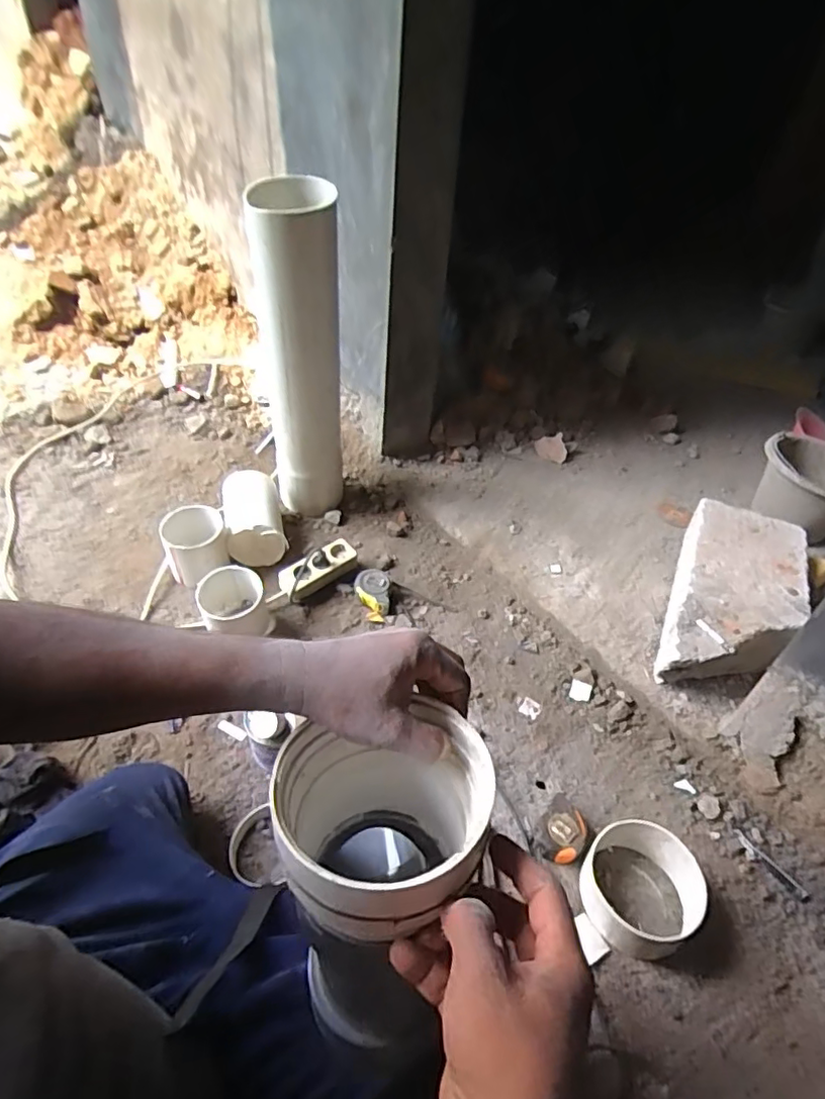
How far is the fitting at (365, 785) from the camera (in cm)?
39.2
